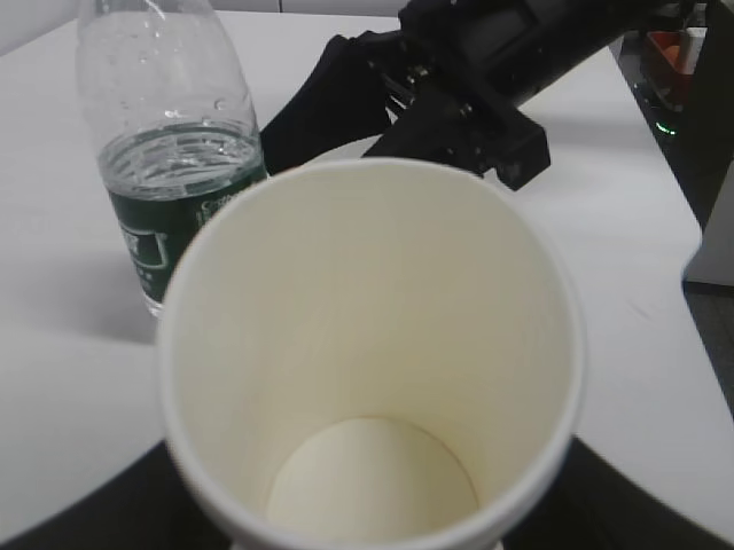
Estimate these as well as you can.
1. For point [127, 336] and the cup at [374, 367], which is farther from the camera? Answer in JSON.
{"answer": "point [127, 336]"}
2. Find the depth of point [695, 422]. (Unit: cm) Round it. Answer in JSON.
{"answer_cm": 22}
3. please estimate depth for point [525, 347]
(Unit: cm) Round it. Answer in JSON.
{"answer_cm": 10}
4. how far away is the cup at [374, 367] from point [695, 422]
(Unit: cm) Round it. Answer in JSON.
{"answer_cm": 15}
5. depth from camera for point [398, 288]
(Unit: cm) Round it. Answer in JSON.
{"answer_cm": 13}
